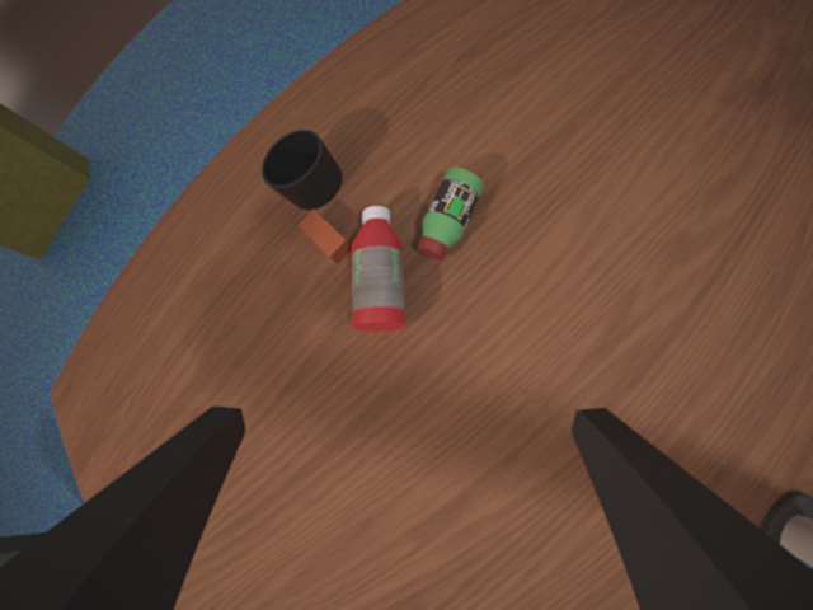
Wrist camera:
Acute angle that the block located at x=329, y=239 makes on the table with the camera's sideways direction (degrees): 46
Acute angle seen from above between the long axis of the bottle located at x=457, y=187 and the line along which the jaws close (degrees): 64
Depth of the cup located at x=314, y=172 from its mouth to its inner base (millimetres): 64
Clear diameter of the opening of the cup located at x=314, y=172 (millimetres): 77
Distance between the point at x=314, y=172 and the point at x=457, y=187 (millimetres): 164
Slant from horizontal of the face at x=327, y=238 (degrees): 0
